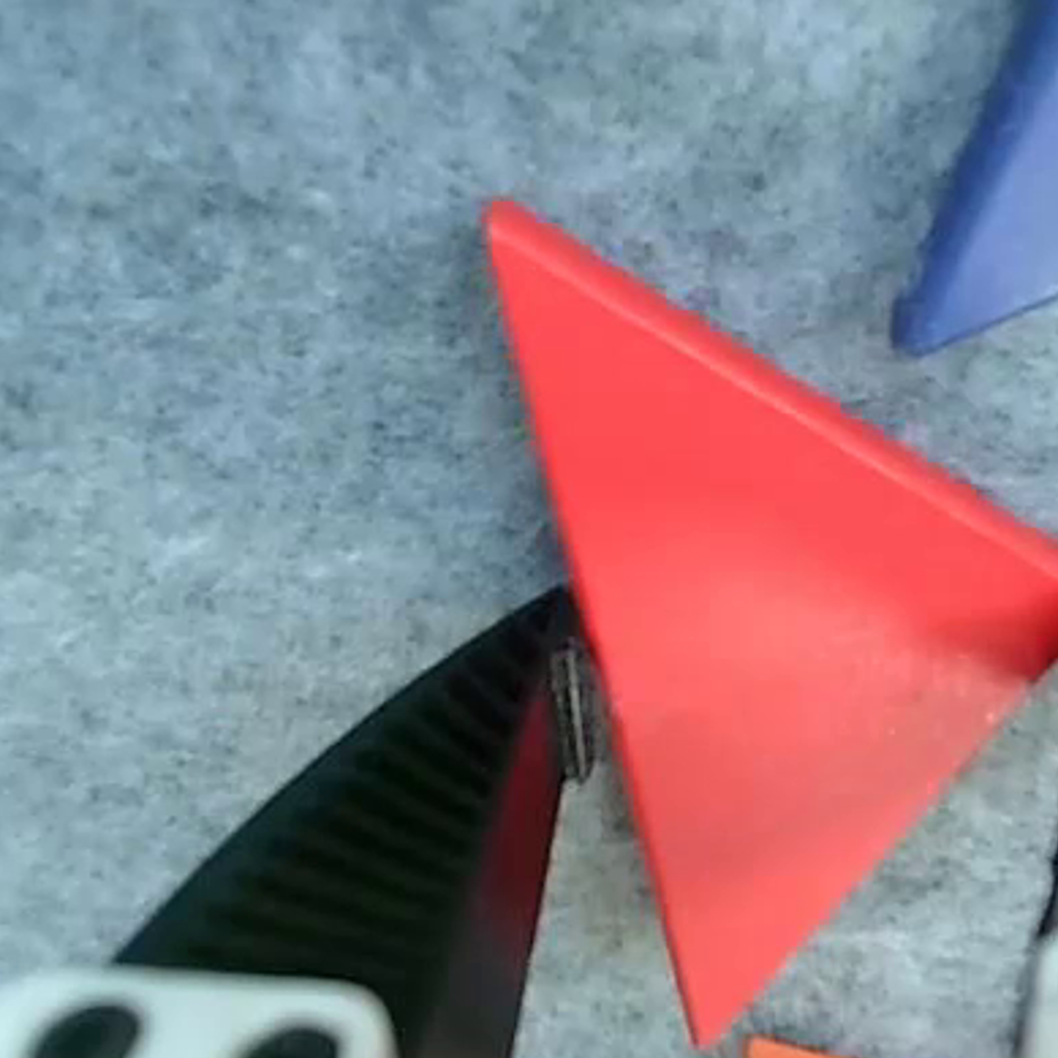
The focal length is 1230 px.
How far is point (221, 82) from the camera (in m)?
0.097
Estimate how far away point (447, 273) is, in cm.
10.5
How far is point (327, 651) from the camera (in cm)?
12.7
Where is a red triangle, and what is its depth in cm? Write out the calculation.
Position in the image: (820, 618)
Opposite edges: (588, 627), (1009, 517)
Span in the image = √((1009 − 588)² + (627 − 517)²) = 435 px
Real span ≈ 4.0 cm
Distance = focal length × real span ÷ span in the image = 1230 × 4.0 ÷ 435 = 11.3 cm
